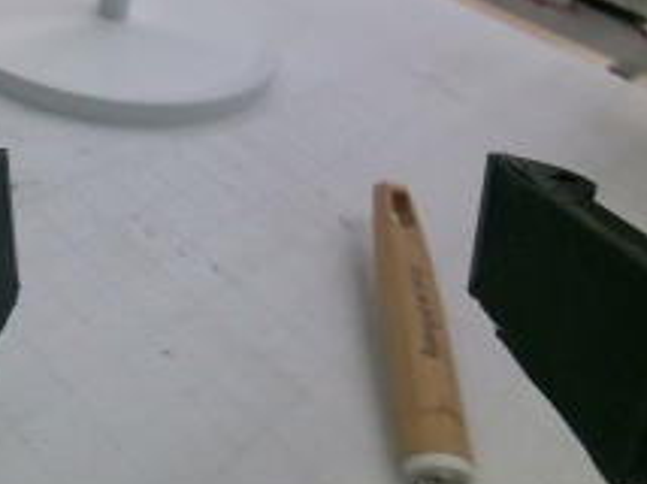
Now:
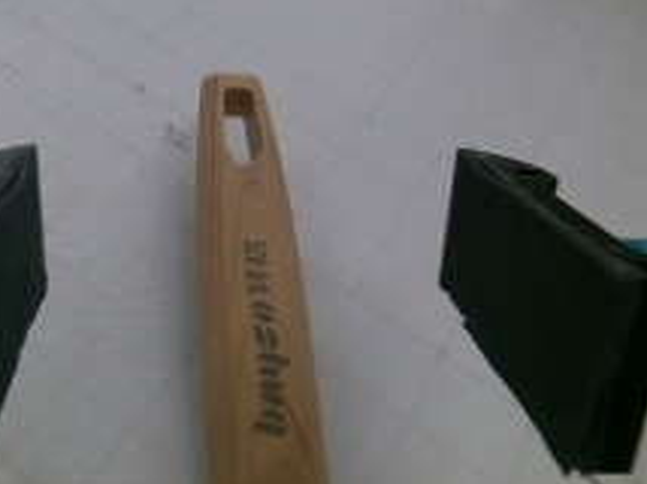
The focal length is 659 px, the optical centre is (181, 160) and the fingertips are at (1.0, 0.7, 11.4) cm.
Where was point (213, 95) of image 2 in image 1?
[383, 193]
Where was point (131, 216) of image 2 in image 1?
[323, 259]
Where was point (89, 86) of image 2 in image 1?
[290, 186]
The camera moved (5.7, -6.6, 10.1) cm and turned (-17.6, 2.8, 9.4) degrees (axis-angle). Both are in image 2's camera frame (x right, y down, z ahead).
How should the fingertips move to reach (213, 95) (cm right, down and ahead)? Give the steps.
In image 1: (383, 193)
Lens distortion: small
With the camera's turn undone = (383, 193) rotated by (17.6, -2.8, -9.4) degrees = (341, -44)
Disparity in y = -44 - 95 = -139 px
Pixels from centre = -44 - 160 = -204 px
Depth = (focal length * move down - pixels from centre * move ahead) / disparity = (659 * (-6.6) - (-204) * 10.1) / (-139) = (-4349.4 - (-2060.4)) / (-139) = -2289 / (-139) = 16.5 cm
Right of the camera = (x - centre x) * depth / focal length = (213 - 181) * 16.5 / 659 = 0.8 cm
Down from the camera = (y - centre y) * depth / focal length = (95 - 160) * 16.5 / 659 = -1.6 cm
From the fingertips = (right, down, depth) - fingertips = (0.8, -1.6, 16.5) - (1.0, 0.7, 11.4) = (-0.2, -2.3, 5.1) cm
Between the fingers? no
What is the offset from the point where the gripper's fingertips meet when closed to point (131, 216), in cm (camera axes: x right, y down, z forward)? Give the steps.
In image 1: (323, 259)
Lens distortion: small
With the camera's turn undone = (323, 259) rotated by (17.6, -2.8, -9.4) degrees = (288, 34)
Disparity in y = 34 - 216 = -182 px
Pixels from centre = 34 - 160 = -126 px
Depth = (focal length * move down - pixels from centre * move ahead) / disparity = (659 * (-6.6) - (-126) * 10.1) / (-182) = (-4349.4 - (-1272.6)) / (-182) = -3076.8 / (-182) = 16.9 cm
Right of the camera = (x - centre x) * depth / focal length = (131 - 181) * 16.9 / 659 = -1.3 cm
Down from the camera = (y - centre y) * depth / focal length = (216 - 160) * 16.9 / 659 = 1.4 cm
From the fingertips = (right, down, depth) - fingertips = (-1.3, 1.4, 16.9) - (1.0, 0.7, 11.4) = (-2.3, 0.7, 5.5) cm
Between the fingers? no
